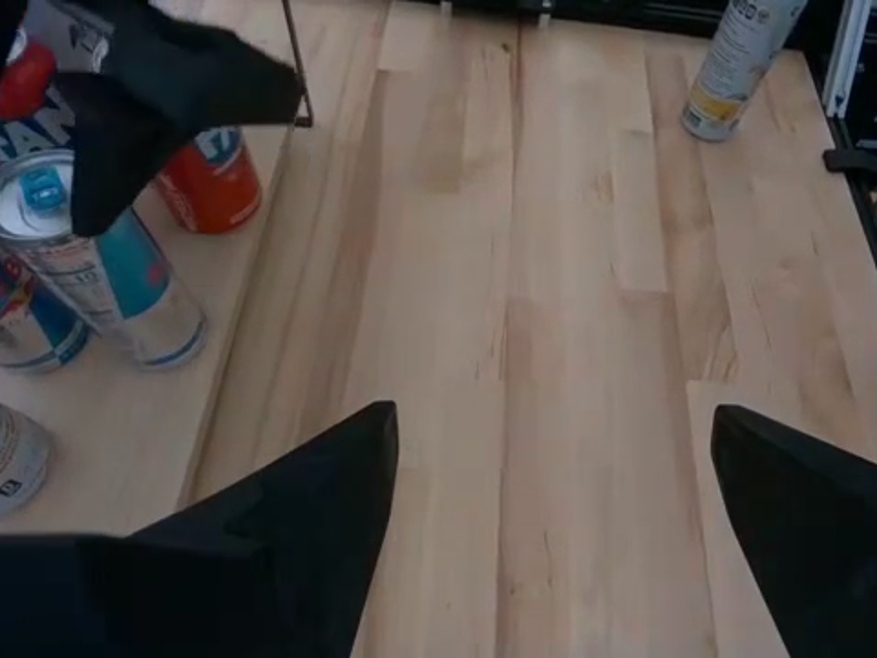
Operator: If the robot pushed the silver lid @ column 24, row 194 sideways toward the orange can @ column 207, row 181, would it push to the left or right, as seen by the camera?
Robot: Right
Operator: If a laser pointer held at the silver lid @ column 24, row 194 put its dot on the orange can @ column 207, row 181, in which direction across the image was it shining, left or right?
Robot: Right
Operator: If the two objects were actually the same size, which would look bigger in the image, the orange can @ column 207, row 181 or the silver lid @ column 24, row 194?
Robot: The silver lid
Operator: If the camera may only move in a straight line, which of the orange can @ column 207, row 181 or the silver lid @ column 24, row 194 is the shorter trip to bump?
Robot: The silver lid
